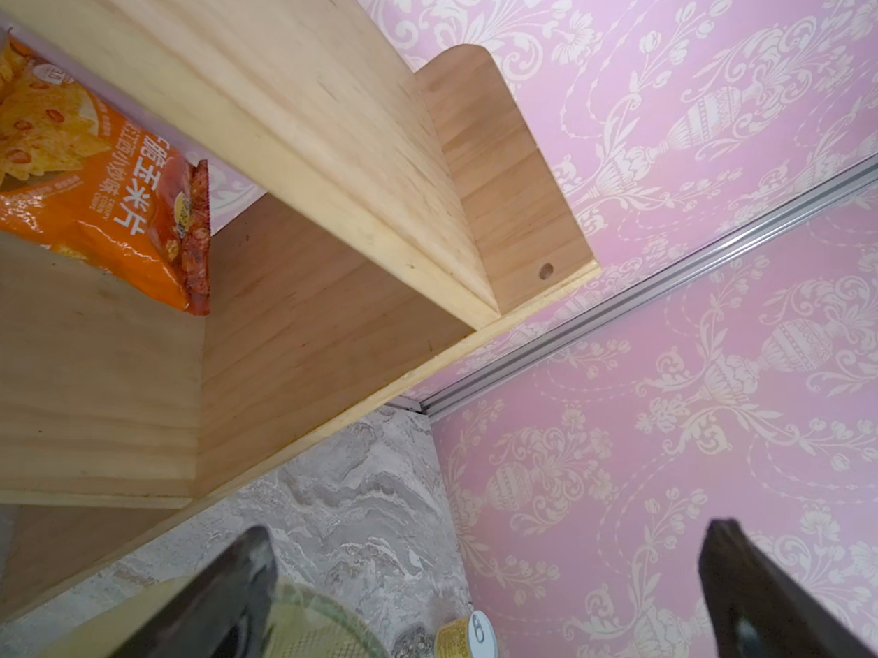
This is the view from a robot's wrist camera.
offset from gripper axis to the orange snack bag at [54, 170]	left 0.23 metres, up 0.02 metres
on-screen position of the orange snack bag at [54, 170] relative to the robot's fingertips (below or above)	above
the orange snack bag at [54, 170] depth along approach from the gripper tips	0.19 metres
